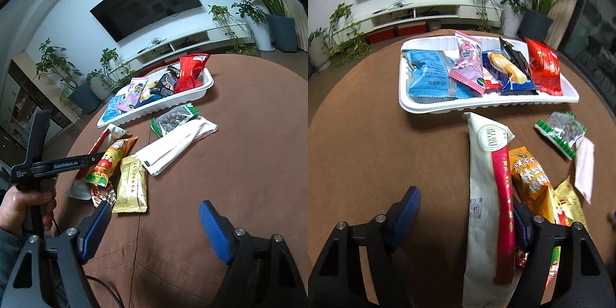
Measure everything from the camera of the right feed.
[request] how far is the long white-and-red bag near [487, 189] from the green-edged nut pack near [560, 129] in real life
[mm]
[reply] about 152 mm
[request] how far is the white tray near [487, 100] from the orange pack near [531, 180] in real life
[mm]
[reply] about 96 mm
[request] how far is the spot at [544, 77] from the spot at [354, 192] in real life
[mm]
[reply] about 345 mm
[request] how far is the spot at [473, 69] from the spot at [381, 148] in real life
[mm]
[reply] about 152 mm
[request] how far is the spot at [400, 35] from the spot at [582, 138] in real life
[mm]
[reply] about 2151 mm
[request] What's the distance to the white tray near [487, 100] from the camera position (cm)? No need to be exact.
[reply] about 15 cm
